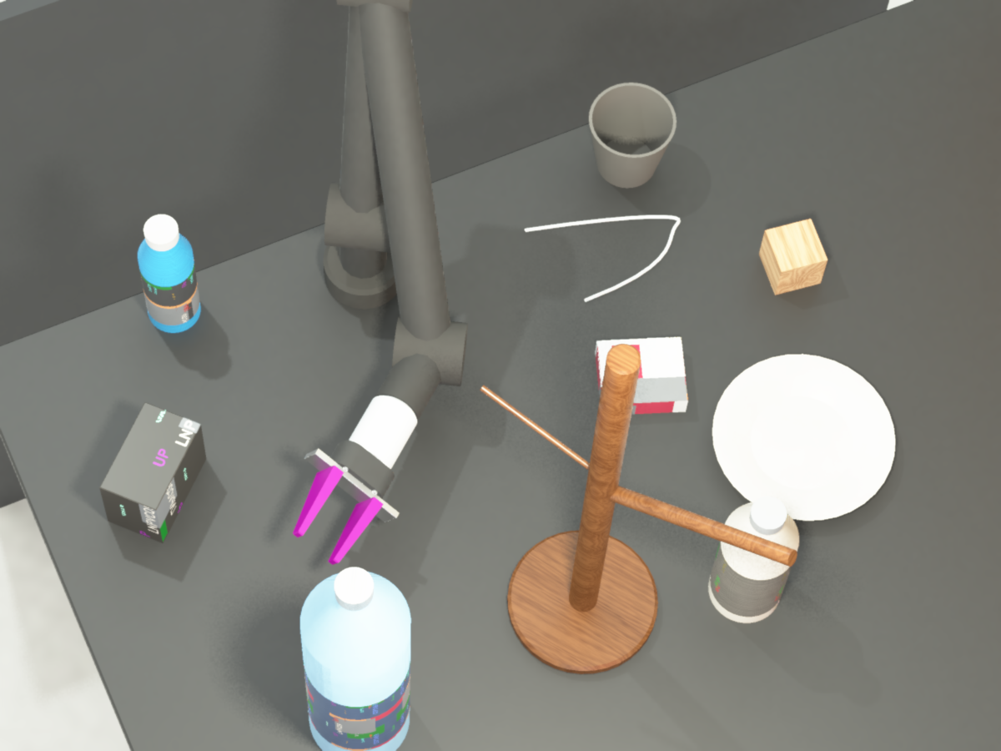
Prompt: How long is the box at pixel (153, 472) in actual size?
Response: 0.11 m

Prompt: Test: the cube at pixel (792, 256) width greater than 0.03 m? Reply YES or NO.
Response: YES

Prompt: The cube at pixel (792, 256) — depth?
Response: 2.47 m

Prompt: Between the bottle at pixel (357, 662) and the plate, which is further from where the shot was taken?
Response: the plate

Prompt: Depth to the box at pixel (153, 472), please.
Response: 2.32 m

